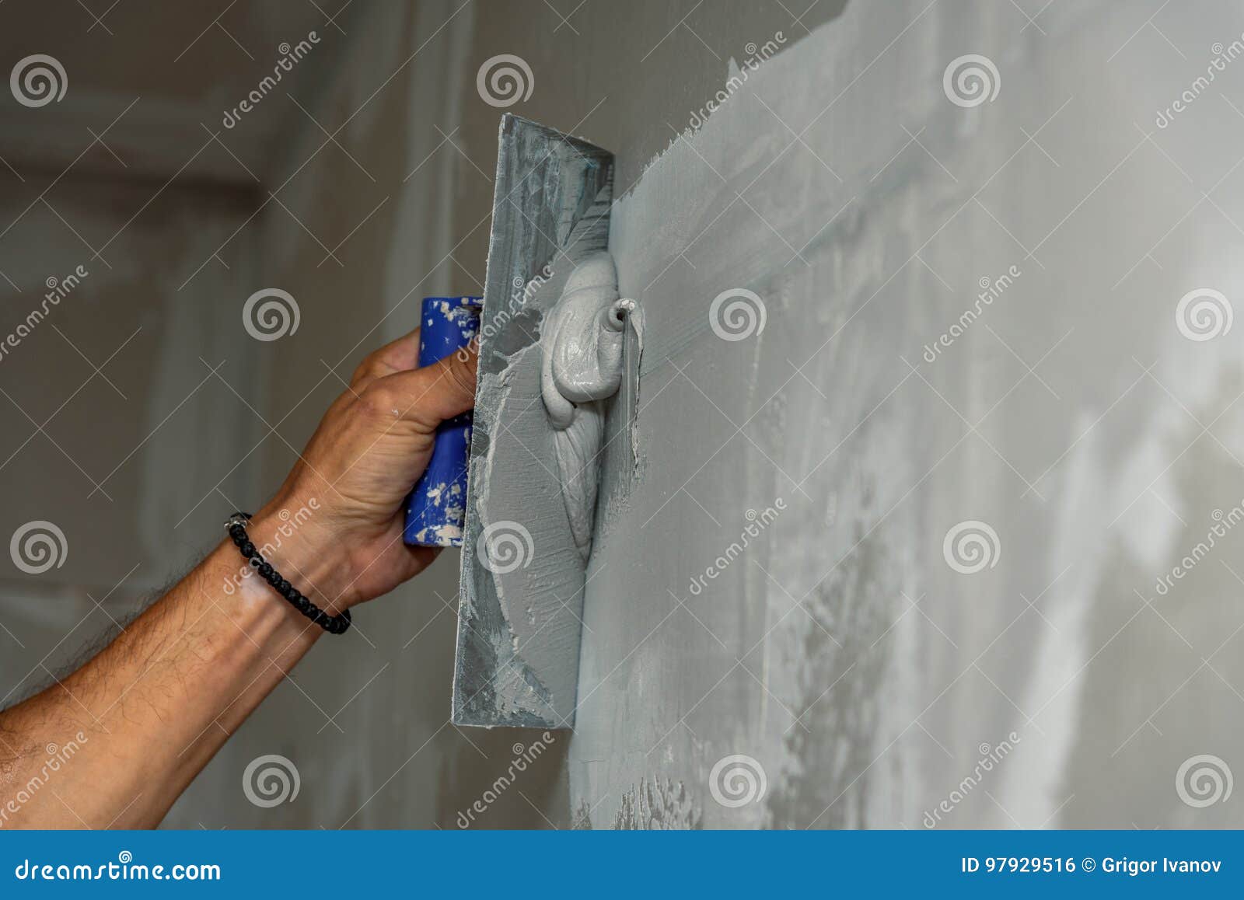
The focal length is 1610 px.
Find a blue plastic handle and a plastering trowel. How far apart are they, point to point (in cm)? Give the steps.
Blue plastic handle: pixel (452, 434), depth ≈ 73.3 cm
Plastering trowel: pixel (538, 429), depth ≈ 70.8 cm
Gap in the image plane ≈ 4.0 cm
Depth gap = 73.3 - 70.8 = 2.5 cm
Straight-line distance = sqrt(gap in the image plane^2 + depth gap^2) = sqrt(4.0^2 + 2.5^2) = 4.7 cm
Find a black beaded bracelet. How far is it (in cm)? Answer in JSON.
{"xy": [280, 582], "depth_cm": 75.7}
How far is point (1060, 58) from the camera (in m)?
0.48
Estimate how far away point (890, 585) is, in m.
0.52
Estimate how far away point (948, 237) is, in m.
0.51
